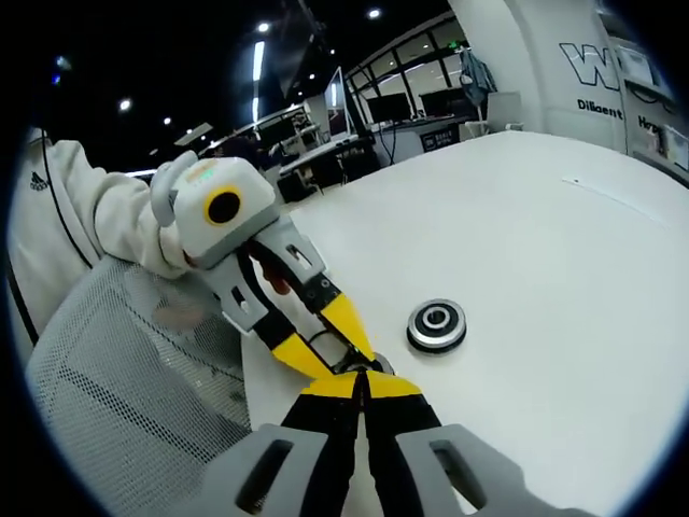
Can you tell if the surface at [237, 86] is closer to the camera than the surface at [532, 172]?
no

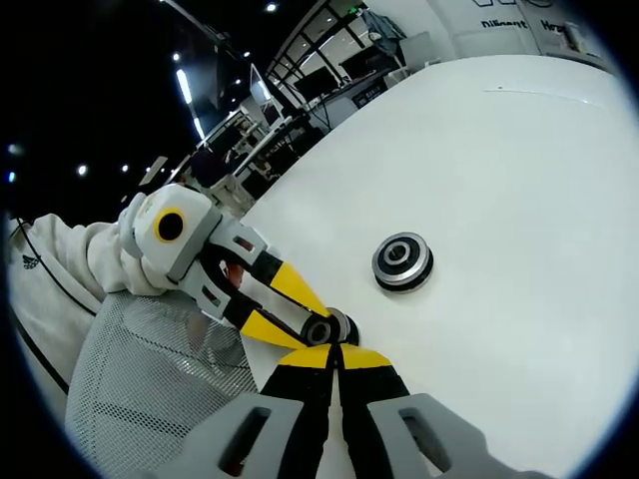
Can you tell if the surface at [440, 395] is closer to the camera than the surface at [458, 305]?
yes

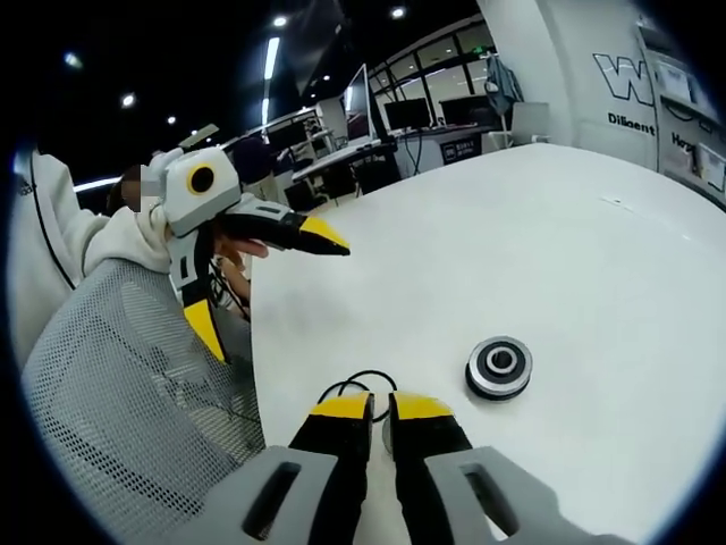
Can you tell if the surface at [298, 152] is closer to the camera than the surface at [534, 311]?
no

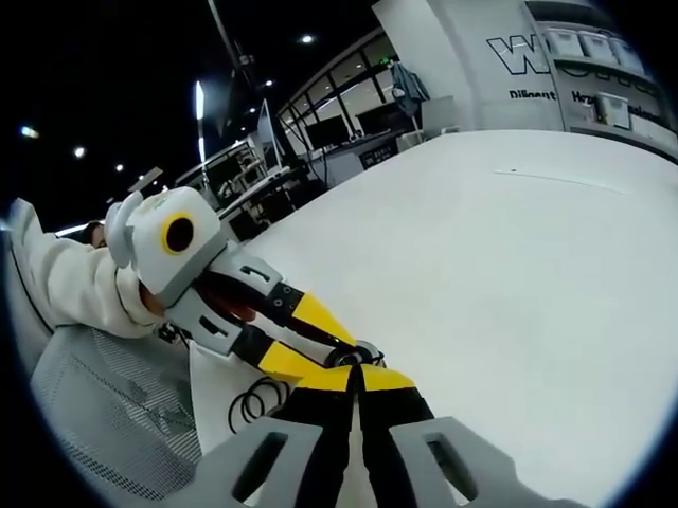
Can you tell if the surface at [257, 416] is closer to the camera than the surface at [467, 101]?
yes

